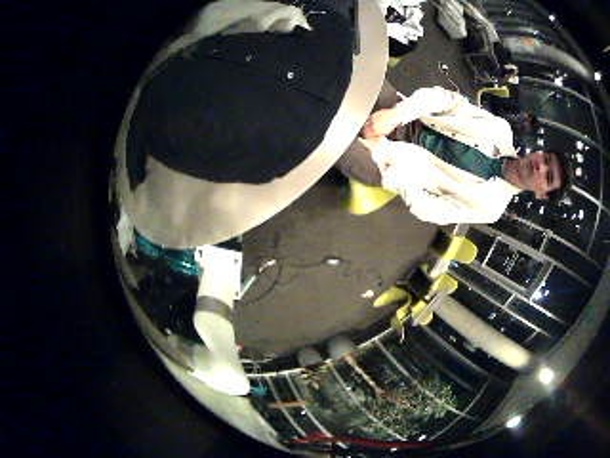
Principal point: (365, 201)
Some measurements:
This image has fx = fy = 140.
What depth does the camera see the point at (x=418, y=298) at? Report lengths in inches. 95.7 in
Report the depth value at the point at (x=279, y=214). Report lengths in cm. 94.2 cm
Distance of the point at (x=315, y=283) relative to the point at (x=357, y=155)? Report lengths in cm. 140.6 cm
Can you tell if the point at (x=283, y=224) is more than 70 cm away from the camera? yep
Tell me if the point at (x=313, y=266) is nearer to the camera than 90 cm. nope
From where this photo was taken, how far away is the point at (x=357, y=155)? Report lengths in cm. 48.5 cm
